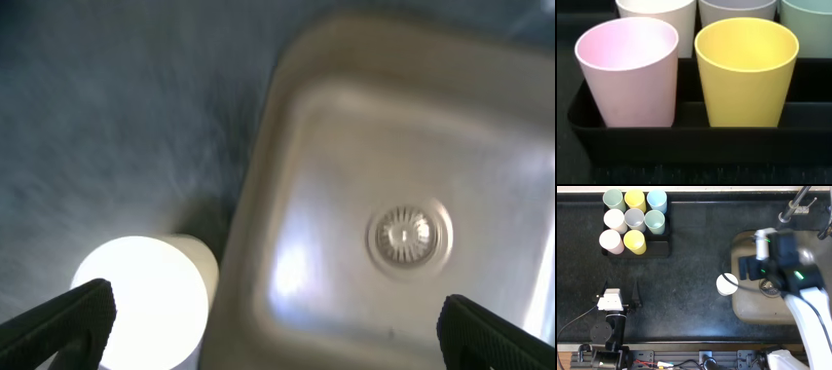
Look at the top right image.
What's the grasp width for the pink cup @ (629, 71)? A rough figure will do. 66 mm
How far away does the pink cup @ (629, 71) sit from the point where this was shot? A rough figure will do. 237 mm
